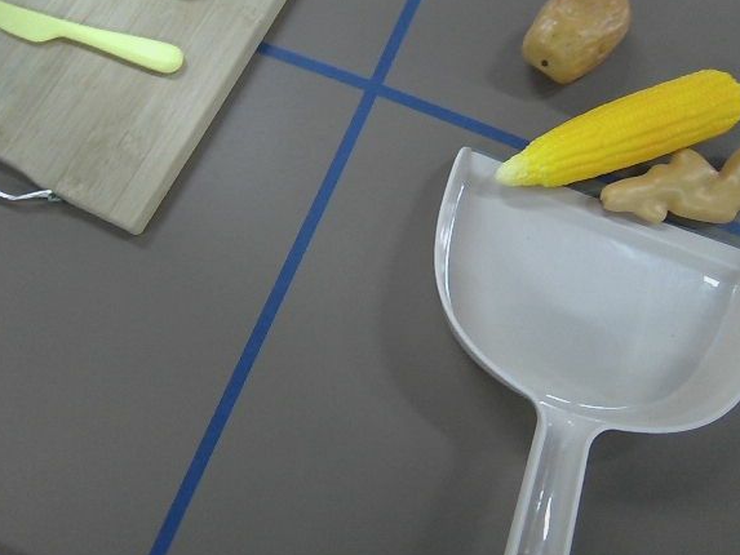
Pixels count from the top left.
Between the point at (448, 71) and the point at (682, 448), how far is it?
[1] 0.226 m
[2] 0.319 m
[2] 0.319 m
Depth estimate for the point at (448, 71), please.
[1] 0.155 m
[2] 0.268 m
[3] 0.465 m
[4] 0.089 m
[3] 0.465 m
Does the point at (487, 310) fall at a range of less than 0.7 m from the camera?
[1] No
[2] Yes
[2] Yes
